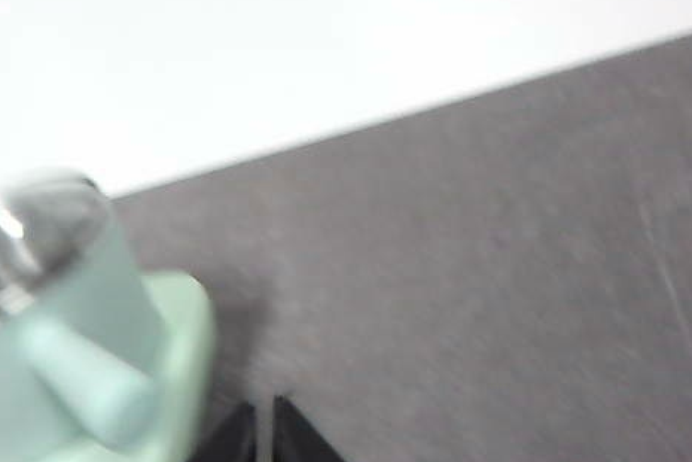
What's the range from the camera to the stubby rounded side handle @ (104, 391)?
0.260 metres
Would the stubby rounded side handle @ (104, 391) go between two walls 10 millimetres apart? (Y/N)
N
